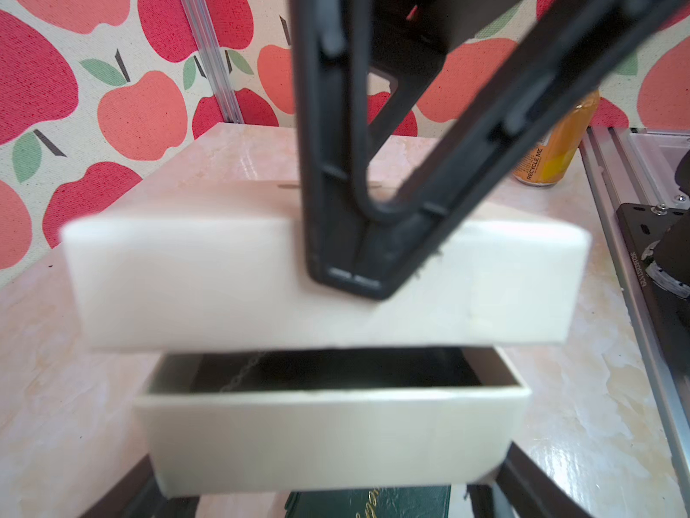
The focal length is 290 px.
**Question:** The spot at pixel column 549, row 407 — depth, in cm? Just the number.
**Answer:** 23.2

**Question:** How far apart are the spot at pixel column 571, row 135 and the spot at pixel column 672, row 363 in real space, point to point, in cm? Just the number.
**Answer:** 24.2

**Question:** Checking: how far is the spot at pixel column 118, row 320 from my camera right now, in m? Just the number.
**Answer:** 0.050

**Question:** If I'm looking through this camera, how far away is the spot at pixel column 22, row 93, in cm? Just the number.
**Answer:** 38.4

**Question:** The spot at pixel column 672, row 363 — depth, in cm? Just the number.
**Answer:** 24.2

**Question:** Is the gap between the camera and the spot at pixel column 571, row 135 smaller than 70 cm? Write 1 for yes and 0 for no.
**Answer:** 1

